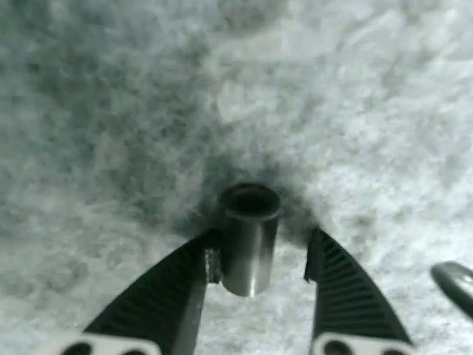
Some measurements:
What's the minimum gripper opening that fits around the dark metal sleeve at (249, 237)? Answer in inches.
I'd estimate 0.7 in.
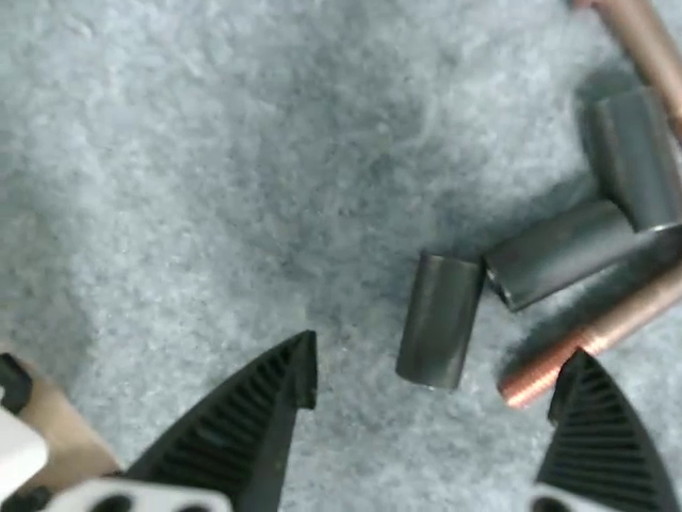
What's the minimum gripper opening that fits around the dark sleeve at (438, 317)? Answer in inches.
I'd estimate 0.7 in.
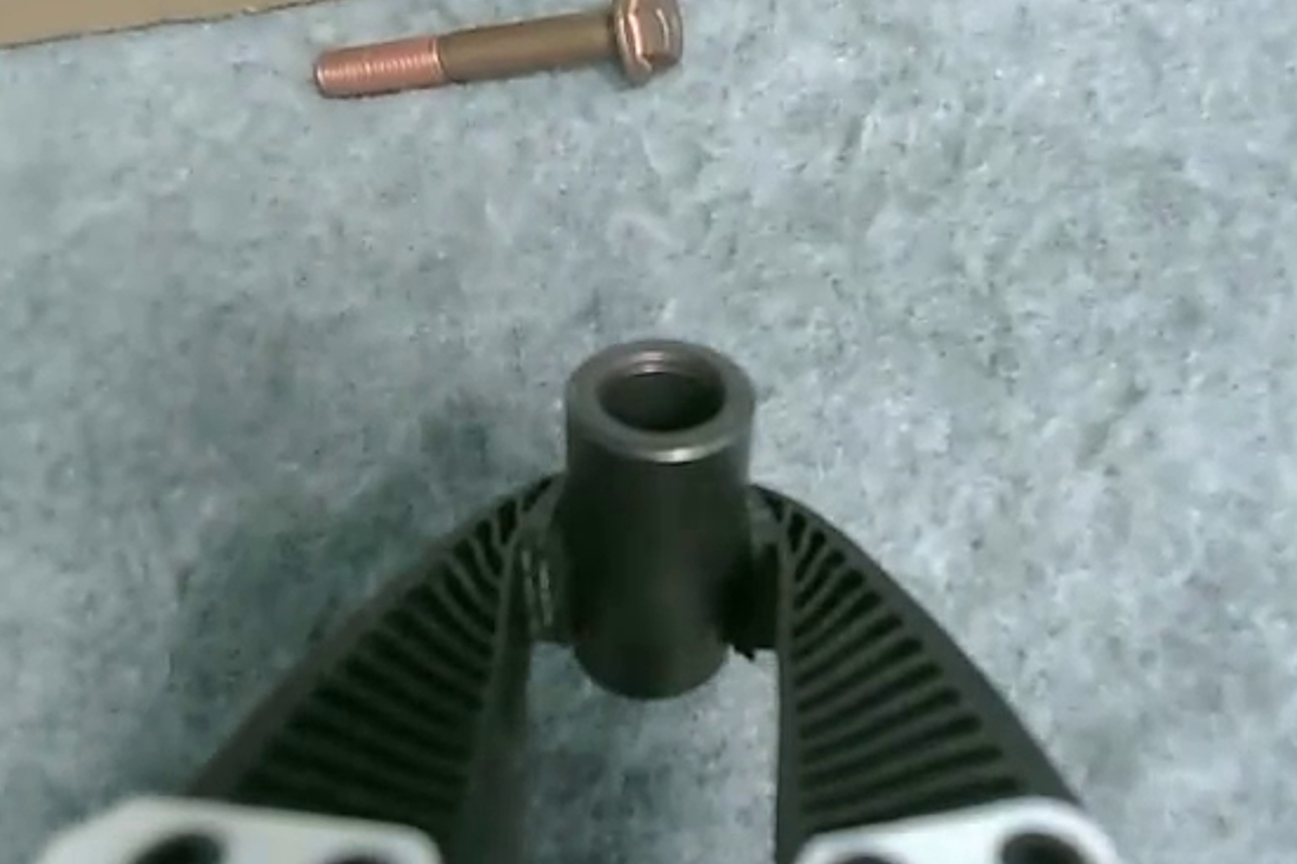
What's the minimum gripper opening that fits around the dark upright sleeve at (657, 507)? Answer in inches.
I'd estimate 0.8 in.
